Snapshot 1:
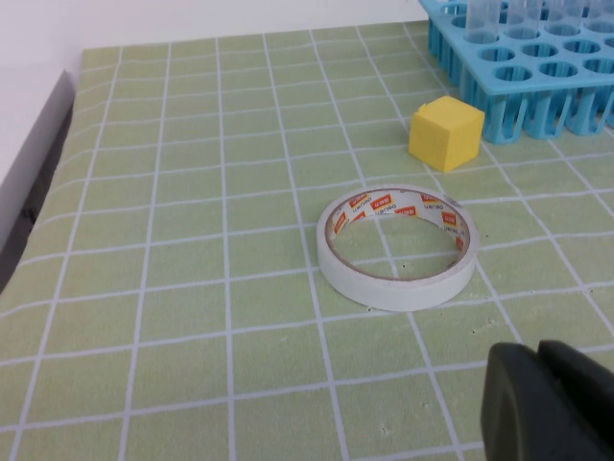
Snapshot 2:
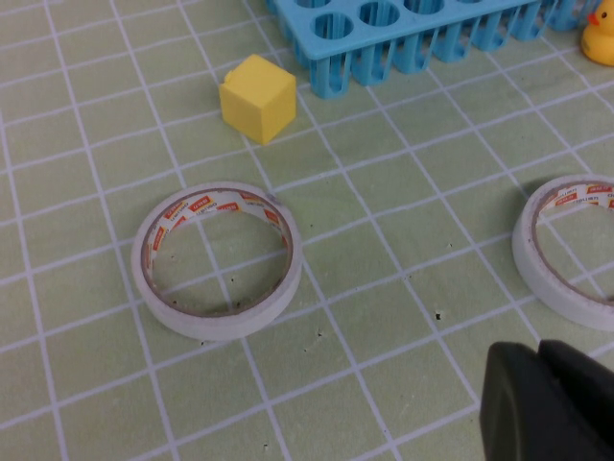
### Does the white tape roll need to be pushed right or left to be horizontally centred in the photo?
Right

